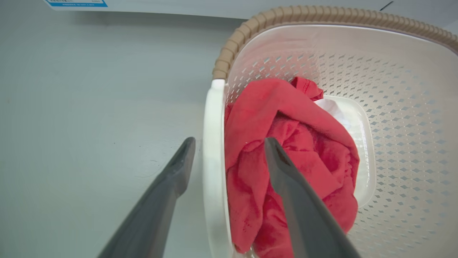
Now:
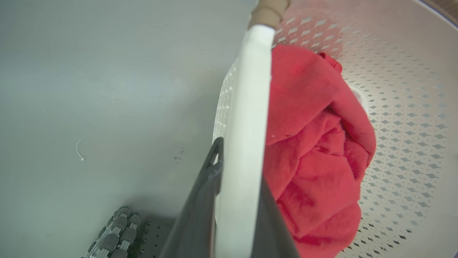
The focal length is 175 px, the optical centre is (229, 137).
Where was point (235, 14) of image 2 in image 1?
hidden
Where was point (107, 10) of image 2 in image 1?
[92, 184]
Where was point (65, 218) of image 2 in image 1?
out of view
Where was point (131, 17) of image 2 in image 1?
[123, 183]
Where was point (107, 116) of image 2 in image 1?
out of view
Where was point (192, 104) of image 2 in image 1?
out of view
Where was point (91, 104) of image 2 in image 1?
out of view
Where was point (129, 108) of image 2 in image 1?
out of view
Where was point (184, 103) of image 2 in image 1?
out of view
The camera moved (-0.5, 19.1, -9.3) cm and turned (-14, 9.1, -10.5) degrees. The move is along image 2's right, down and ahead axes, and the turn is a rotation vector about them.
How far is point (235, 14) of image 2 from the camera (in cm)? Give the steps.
Same point in image 1: hidden, so can't triangulate
Depth by eye ≈ 34.1 cm
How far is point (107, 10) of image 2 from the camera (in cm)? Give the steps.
Same point in image 1: (92, 184)
Lens distortion: too large to triangulate
Depth by eye ≈ 28.6 cm
